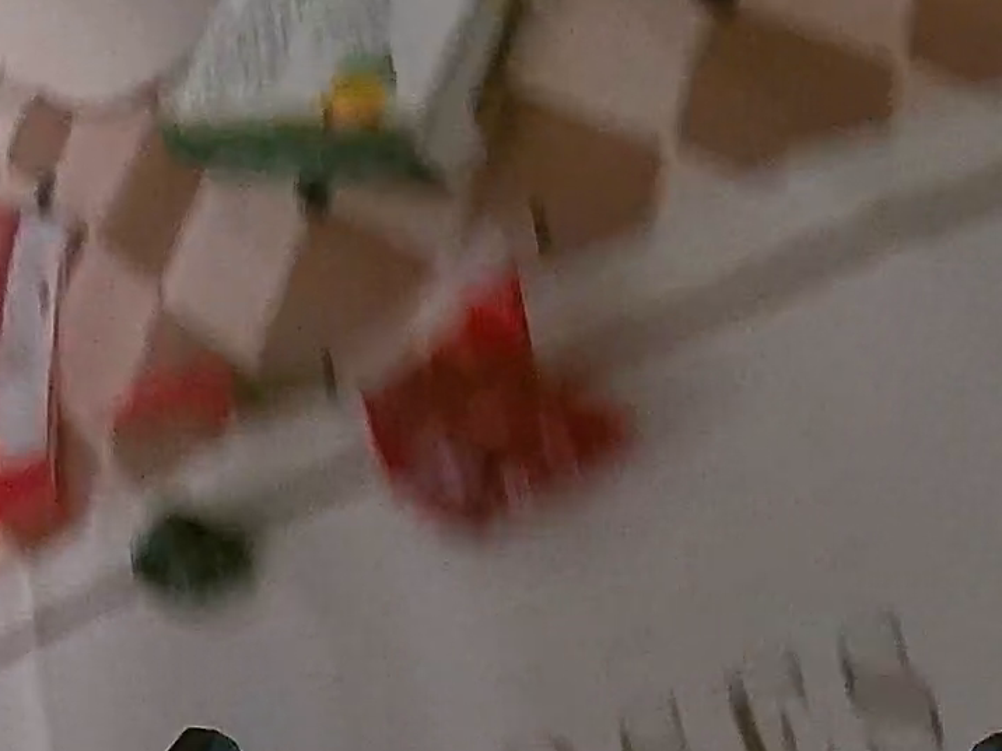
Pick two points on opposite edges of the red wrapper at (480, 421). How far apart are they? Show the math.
Physical span ≈ 4.2 cm
Endpoints: (395, 487), (548, 369)
Span in the image = sqrt((548 - 395)^2 + (487 - 369)^2) = 193 px
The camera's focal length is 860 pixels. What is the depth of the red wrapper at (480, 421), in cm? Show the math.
Distance from the camera = focal length * physical span / span in the image = 860 * 4.2 / 193 = 18.7 cm
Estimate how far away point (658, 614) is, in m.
0.17
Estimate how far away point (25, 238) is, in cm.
25.8
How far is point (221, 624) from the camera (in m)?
0.20
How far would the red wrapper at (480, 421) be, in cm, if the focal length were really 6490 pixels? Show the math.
Distance from the camera = focal length * physical span / span in the image = 6490 * 4.2 / 193 = 141.2 cm
